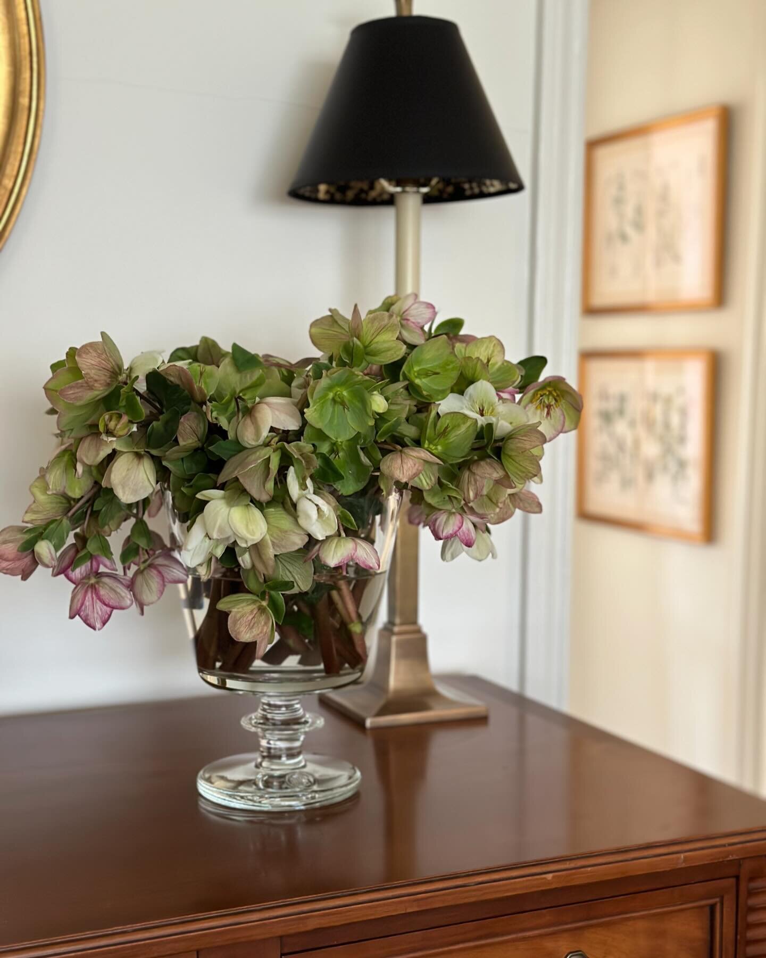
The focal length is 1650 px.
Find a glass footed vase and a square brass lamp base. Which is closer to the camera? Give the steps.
Glass footed vase: pixel (288, 670), depth ≈ 126.8 cm
Square brass lamp base: pixel (402, 686), depth ≈ 151.6 cm
Comparison: 126.8 < 151.6
Answer: glass footed vase
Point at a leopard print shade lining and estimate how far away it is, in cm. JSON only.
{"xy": [386, 196], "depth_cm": 159.5}
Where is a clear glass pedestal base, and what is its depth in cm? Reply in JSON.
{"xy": [277, 766], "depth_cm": 130.3}
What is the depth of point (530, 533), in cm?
172.4
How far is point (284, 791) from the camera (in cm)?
128.1
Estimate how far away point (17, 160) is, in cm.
146.6
